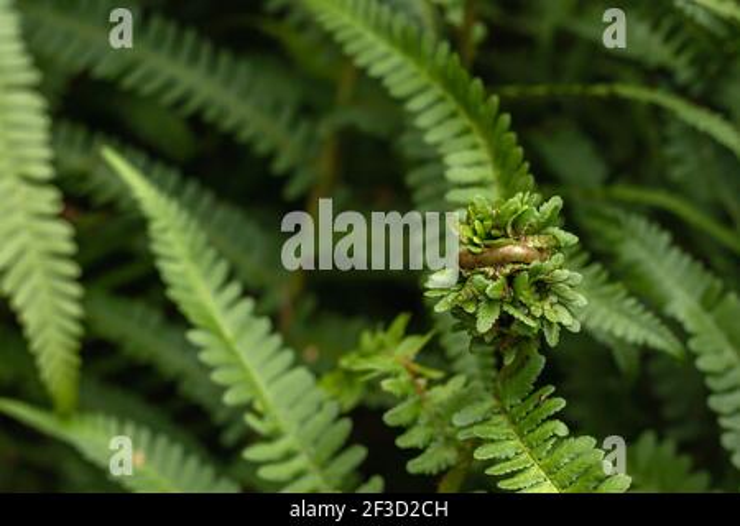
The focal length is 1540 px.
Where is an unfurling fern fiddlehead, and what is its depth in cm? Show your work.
Location: (513, 273)
Endpoints: (505, 349), (520, 194)
Apparent size = sqrt((520 - 505)^2 + (349 - 194)^2) = 156 px
Physical size ≈ 5.5 cm
Depth = focal length * physical size / apparent size = 1540 * 5.5 / 156 = 54.3 cm
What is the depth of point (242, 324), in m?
0.67
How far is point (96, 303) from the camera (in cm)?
81.6
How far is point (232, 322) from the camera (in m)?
0.67
